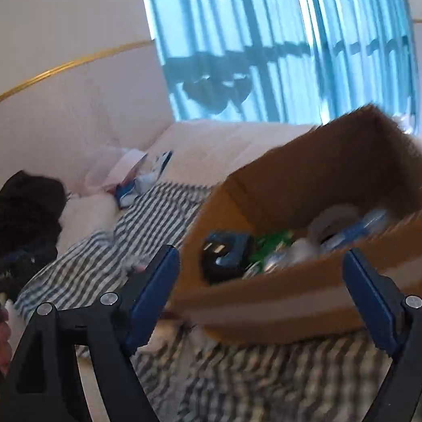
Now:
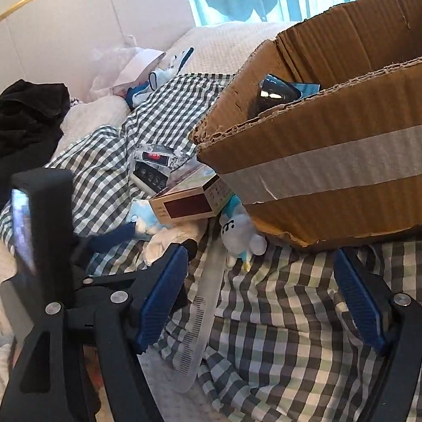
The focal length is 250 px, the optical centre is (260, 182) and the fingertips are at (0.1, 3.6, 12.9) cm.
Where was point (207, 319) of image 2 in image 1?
[181, 387]
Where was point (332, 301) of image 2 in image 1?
[260, 379]
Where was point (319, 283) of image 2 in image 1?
[253, 366]
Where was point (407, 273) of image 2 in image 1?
[299, 366]
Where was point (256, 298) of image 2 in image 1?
[212, 374]
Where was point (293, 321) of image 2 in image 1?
[236, 390]
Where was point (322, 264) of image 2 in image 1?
[255, 355]
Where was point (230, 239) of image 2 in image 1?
[194, 337]
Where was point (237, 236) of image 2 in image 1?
[199, 335]
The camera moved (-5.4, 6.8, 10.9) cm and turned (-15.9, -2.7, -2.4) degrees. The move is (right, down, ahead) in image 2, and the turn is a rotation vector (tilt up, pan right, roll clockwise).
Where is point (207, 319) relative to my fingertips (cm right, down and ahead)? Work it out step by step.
In image 1: (181, 387)
Lens distortion: too large to triangulate
Estimated depth ≈ 20.2 cm
Right of the camera ≈ -4.9 cm
Down from the camera ≈ 12.6 cm
Offset = (right, down, depth) - fingertips = (-4.9, 12.6, 20.2) - (0.1, 3.6, 12.9) = (-5.0, 9.0, 7.3) cm
Is that point where the fingertips would close? no
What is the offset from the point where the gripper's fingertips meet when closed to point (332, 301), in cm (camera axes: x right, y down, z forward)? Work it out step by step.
In image 1: (260, 379)
Lens distortion: too large to triangulate
Estimated depth ≈ 17.5 cm
Right of the camera ≈ 5.6 cm
Down from the camera ≈ 9.4 cm
Offset = (right, down, depth) - fingertips = (5.6, 9.4, 17.5) - (0.1, 3.6, 12.9) = (5.5, 5.8, 4.6) cm
Is that point where the fingertips would close? no
